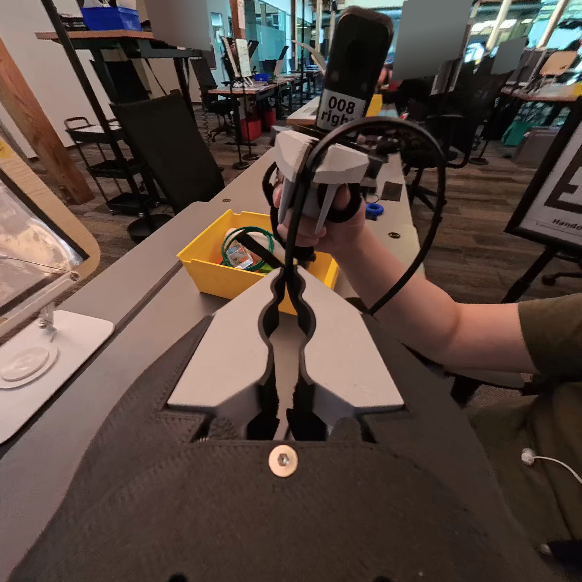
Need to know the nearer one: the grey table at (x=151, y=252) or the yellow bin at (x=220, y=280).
yellow bin
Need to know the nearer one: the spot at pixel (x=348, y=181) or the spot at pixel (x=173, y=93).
spot at pixel (x=348, y=181)
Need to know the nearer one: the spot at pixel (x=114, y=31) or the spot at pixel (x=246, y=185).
spot at pixel (x=246, y=185)
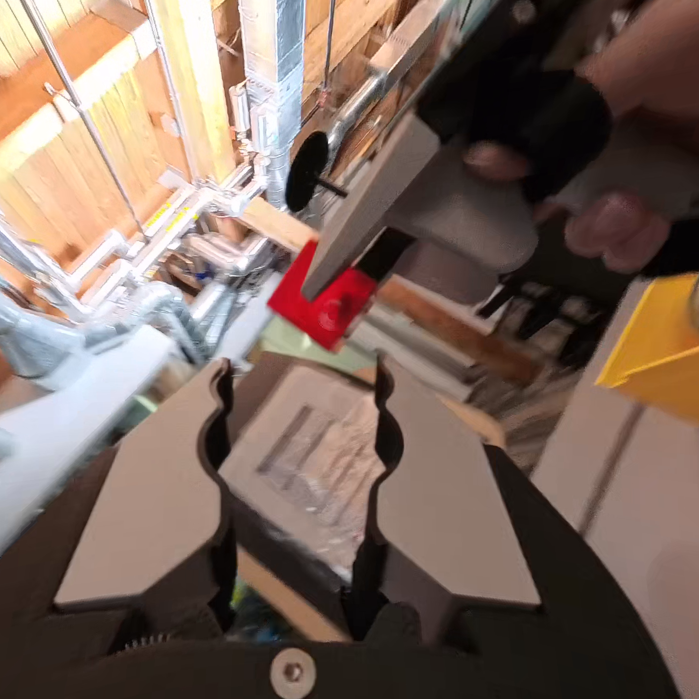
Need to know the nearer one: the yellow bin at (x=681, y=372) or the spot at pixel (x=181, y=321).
yellow bin at (x=681, y=372)
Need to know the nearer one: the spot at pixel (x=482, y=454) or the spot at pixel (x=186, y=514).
spot at pixel (x=186, y=514)
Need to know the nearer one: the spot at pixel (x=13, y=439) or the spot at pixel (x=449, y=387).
spot at pixel (x=13, y=439)
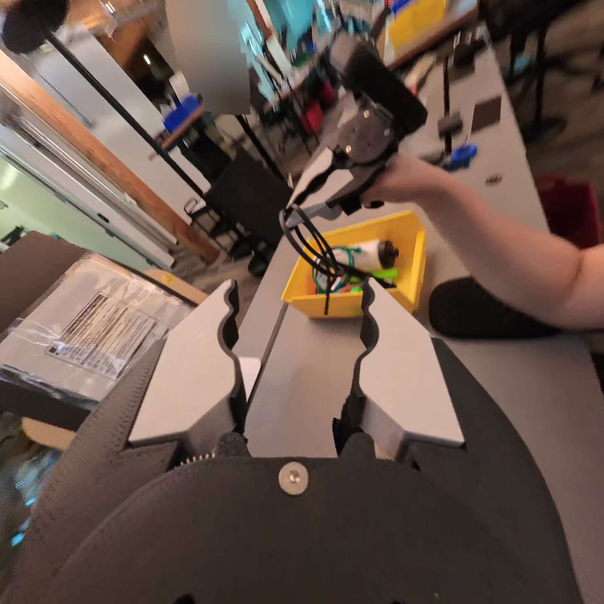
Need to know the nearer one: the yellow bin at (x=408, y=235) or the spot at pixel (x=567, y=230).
yellow bin at (x=408, y=235)
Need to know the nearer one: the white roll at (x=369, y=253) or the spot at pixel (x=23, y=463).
white roll at (x=369, y=253)
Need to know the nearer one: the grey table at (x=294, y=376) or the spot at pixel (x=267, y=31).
grey table at (x=294, y=376)
